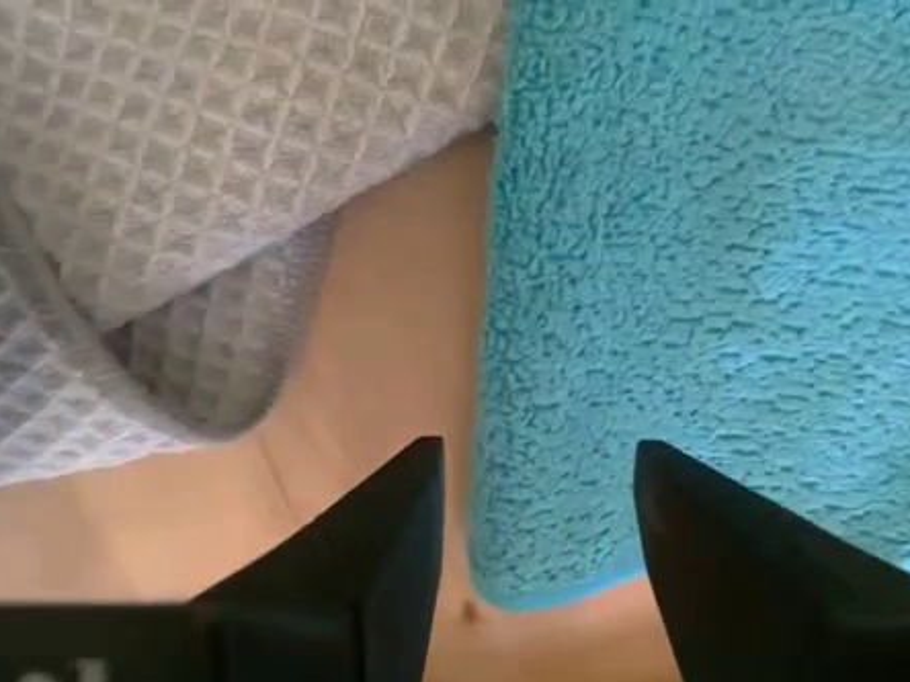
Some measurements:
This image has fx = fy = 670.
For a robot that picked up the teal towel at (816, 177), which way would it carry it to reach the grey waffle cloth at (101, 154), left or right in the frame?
left
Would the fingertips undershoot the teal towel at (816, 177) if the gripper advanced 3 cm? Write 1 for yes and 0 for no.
1
